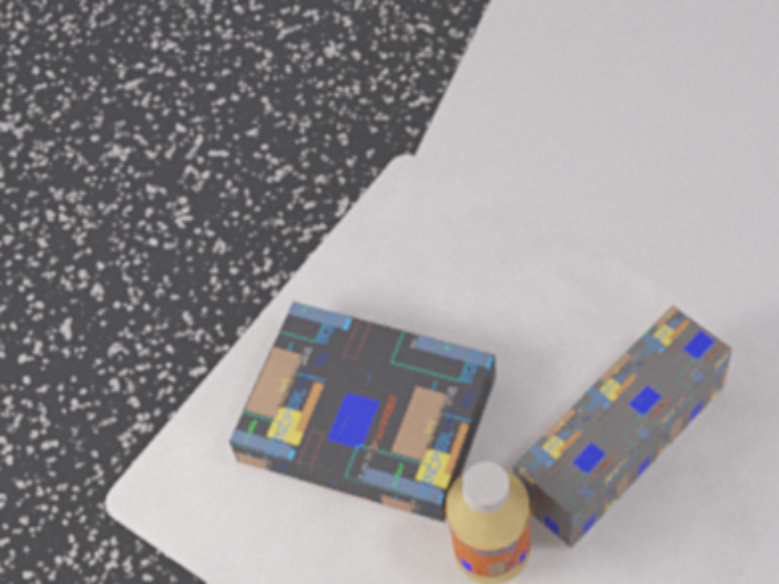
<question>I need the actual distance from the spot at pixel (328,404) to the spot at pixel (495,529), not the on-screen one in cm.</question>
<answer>17.8</answer>
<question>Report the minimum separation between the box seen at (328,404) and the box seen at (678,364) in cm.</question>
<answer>4.3</answer>
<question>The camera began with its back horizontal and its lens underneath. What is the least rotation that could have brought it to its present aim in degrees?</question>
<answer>32</answer>
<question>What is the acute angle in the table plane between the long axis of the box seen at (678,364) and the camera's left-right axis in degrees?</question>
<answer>45</answer>
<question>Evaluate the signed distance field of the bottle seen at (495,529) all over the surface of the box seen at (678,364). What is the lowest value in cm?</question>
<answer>1.0</answer>
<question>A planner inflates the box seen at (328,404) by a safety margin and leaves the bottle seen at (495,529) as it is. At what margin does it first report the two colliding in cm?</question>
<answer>1.1</answer>
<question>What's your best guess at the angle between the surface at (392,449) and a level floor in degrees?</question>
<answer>0</answer>
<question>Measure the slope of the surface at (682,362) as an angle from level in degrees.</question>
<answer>0</answer>
